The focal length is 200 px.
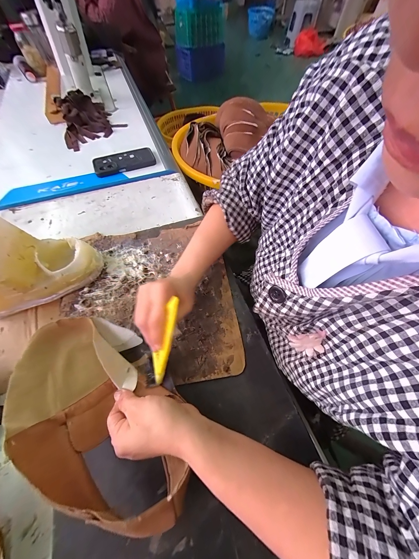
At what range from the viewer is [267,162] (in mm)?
251

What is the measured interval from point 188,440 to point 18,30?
1.317 meters

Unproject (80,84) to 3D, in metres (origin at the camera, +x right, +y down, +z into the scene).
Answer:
(-0.455, -0.688, 0.698)

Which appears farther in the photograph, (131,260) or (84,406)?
(131,260)

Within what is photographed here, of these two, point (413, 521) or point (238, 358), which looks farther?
point (238, 358)

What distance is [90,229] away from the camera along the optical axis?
1.498 ft

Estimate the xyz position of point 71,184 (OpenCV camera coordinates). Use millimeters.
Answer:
(-363, -249, 518)

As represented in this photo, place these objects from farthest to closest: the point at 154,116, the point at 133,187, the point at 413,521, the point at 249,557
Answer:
the point at 154,116, the point at 133,187, the point at 249,557, the point at 413,521

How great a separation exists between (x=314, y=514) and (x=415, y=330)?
15.0 centimetres

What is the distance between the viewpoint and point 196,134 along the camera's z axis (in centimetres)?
60.0

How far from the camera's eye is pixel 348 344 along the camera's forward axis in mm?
169

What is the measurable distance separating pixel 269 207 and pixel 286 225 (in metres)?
0.039

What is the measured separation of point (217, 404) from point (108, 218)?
45.1 cm

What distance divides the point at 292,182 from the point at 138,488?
15.24 inches

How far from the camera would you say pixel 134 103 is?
2.821 ft

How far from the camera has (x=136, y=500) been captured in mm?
216

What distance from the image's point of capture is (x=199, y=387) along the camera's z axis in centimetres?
27.2

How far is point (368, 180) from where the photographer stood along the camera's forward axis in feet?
0.428

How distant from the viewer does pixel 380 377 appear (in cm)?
14.9

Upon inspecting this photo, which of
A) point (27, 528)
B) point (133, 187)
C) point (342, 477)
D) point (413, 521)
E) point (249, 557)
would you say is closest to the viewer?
point (413, 521)

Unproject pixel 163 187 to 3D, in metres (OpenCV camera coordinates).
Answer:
(-0.125, -0.252, 0.540)

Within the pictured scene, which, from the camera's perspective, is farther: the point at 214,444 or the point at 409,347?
the point at 214,444

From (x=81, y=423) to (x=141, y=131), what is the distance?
109.2 centimetres
